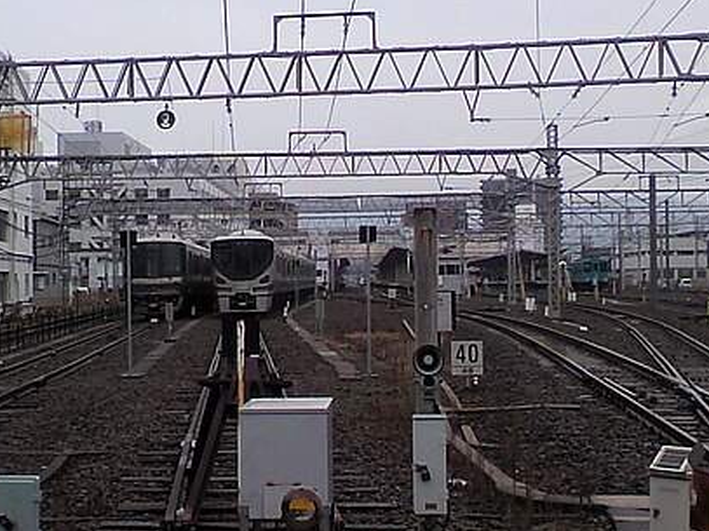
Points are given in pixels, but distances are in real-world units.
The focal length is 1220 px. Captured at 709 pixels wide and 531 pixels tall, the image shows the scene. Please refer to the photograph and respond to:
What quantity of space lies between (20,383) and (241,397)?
1364 cm

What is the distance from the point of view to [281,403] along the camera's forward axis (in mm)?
5876

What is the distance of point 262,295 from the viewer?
1592 inches

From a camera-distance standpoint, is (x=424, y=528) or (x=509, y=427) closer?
(x=424, y=528)

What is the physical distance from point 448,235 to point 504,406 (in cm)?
3872

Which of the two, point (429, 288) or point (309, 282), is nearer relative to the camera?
point (429, 288)

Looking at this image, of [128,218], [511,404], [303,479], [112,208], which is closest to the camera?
[303,479]

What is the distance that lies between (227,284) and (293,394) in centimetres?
2129

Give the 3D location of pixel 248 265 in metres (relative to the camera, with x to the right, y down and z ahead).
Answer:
(-3.50, 0.00, 39.91)

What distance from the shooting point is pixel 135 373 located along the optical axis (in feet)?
75.4

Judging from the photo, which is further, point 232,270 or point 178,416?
point 232,270

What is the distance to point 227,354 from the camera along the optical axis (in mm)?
15793

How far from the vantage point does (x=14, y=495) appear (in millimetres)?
5167

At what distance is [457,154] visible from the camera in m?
38.2

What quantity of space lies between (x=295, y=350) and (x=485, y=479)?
18.6 metres

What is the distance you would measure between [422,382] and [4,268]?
51.3 m

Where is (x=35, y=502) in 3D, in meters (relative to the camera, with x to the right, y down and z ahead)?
(-1.38, 1.03, 5.19)

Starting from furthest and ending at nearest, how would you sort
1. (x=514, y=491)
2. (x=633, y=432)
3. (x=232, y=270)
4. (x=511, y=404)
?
1. (x=232, y=270)
2. (x=511, y=404)
3. (x=633, y=432)
4. (x=514, y=491)

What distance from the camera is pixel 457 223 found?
5258 cm

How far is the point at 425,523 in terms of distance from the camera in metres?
6.30

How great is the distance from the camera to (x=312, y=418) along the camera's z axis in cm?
561

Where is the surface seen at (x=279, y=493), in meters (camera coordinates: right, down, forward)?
(-0.35, 1.05, 5.60)

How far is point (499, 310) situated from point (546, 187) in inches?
581
